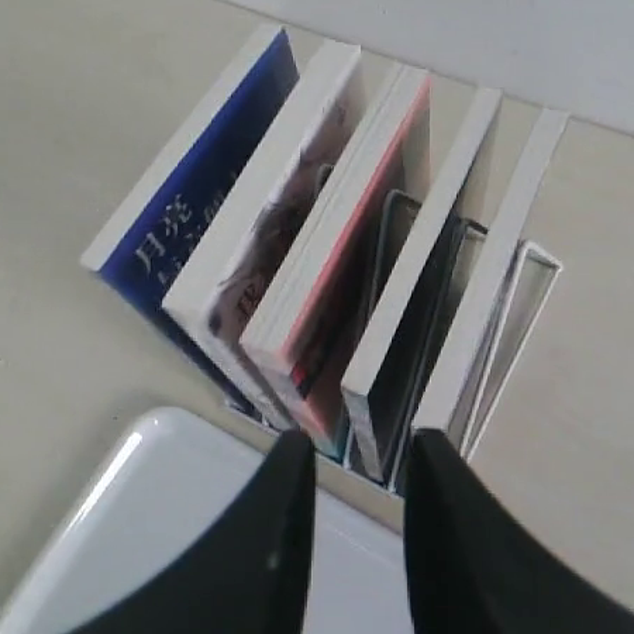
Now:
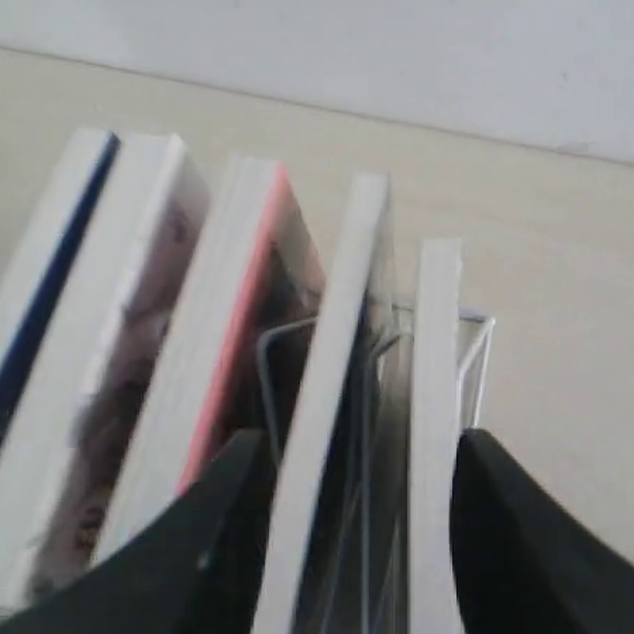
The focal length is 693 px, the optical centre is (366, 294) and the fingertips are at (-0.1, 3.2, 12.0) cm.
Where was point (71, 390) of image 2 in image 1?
[262, 194]
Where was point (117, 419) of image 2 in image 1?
[279, 231]
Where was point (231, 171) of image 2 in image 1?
[394, 72]
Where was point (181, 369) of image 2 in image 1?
[330, 208]
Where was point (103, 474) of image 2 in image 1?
[263, 265]
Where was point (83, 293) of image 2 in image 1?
[282, 131]
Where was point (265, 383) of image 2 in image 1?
[383, 228]
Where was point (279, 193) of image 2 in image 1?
[423, 95]
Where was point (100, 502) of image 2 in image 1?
[257, 283]
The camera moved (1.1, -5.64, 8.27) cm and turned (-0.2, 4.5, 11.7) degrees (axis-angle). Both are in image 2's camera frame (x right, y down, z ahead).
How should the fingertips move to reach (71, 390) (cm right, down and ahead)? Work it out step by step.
Same point in image 1: (262, 194)
Lens distortion: small
With the camera's turn undone = (262, 194) rotated by (0.2, -4.5, -11.7) degrees = (187, 219)
Shift in y = 219 - 390 = -171 px
Pixels from centre = 219 - 294 = -75 px
Depth = (focal length * move down - pixels from centre * move ahead) / shift = (693 * (-5.64) - (-75) * 8.27) / (-171) = (-3908.52 - (-620.25)) / (-171) = -3288.27 / (-171) = 19.2 cm
Right of the camera = (x - centre x) * depth / focal length = (71 - 366) * 19.2 / 693 = -8.2 cm
Down from the camera = (y - centre y) * depth / focal length = (390 - 294) * 19.2 / 693 = 2.7 cm
From the fingertips = (right, down, depth) - fingertips = (-8.2, 2.7, 19.2) - (-0.1, 3.2, 12.0) = (-8.1, -0.5, 7.2) cm
Would closing now pinch that exact spot? no
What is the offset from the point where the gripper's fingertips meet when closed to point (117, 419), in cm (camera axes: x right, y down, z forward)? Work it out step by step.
Same point in image 1: (279, 231)
Lens distortion: small
With the camera's turn undone = (279, 231) rotated by (0.2, -4.5, -11.7) degrees = (212, 253)
Shift in y = 253 - 419 = -166 px
Pixels from centre = 253 - 294 = -41 px
Depth = (focal length * move down - pixels from centre * move ahead) / shift = (693 * (-5.64) - (-41) * 8.27) / (-166) = (-3908.52 - (-339.07)) / (-166) = -3569.45 / (-166) = 21.5 cm
Right of the camera = (x - centre x) * depth / focal length = (117 - 366) * 21.5 / 693 = -7.7 cm
Down from the camera = (y - centre y) * depth / focal length = (419 - 294) * 21.5 / 693 = 3.9 cm
From the fingertips = (right, down, depth) - fingertips = (-7.7, 3.9, 21.5) - (-0.1, 3.2, 12.0) = (-7.6, 0.7, 9.5) cm
Would closing now pinch that exact spot? no
